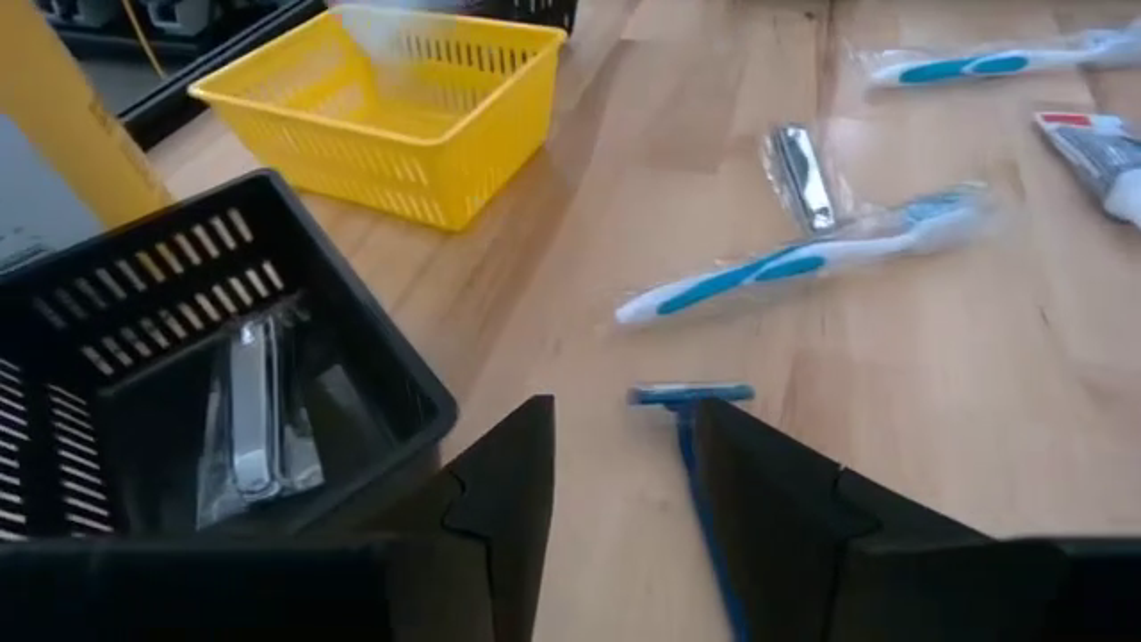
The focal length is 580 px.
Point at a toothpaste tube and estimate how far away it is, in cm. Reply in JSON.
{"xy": [1095, 139], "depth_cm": 26.3}
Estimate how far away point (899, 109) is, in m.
0.32
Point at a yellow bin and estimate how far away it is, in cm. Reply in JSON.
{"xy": [389, 100], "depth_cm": 35.4}
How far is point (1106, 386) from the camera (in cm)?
19.3
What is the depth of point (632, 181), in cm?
29.1
